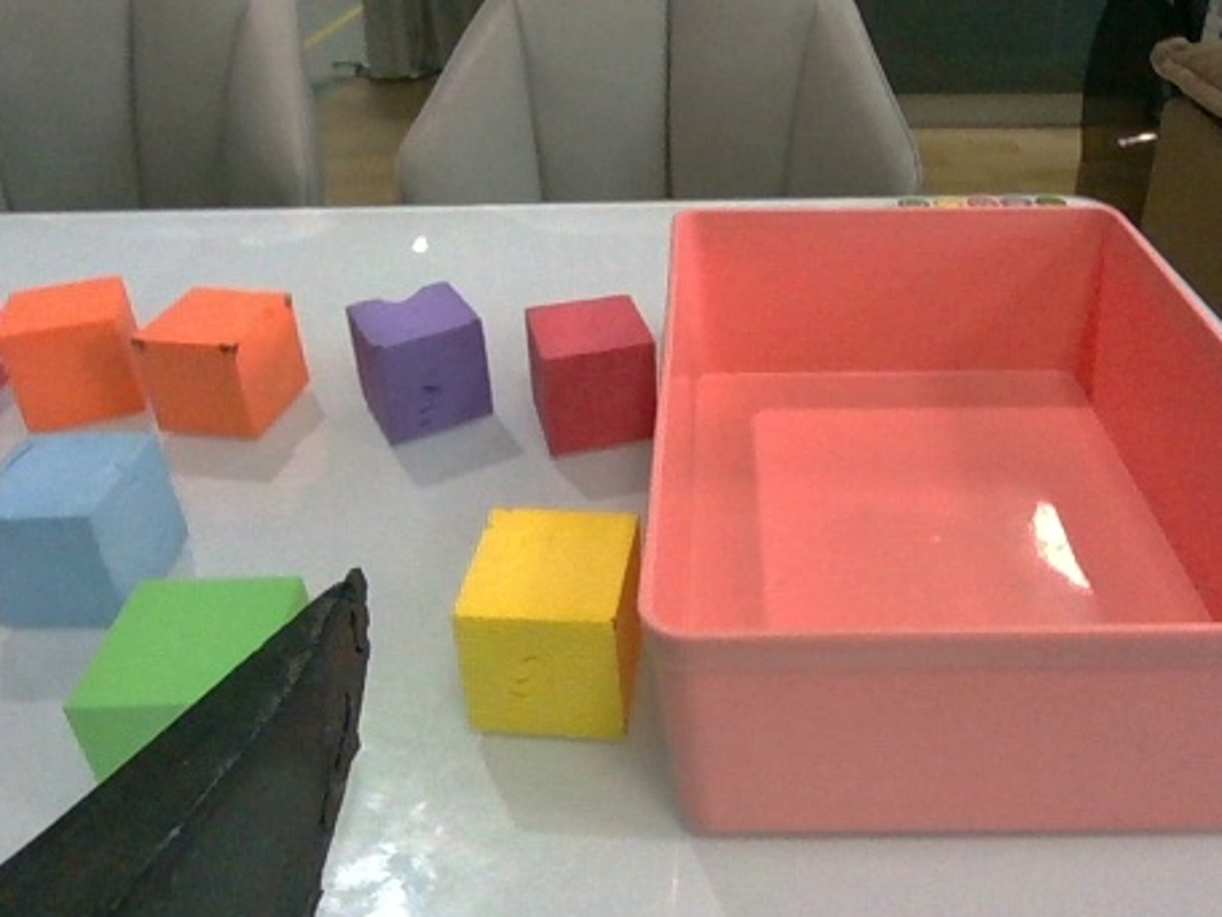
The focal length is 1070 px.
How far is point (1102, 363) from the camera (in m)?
0.596
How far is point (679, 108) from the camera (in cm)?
106.7
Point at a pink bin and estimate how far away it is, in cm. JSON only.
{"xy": [979, 483], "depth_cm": 54.5}
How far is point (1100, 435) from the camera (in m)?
0.580
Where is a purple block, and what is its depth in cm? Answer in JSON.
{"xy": [419, 344], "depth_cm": 56.3}
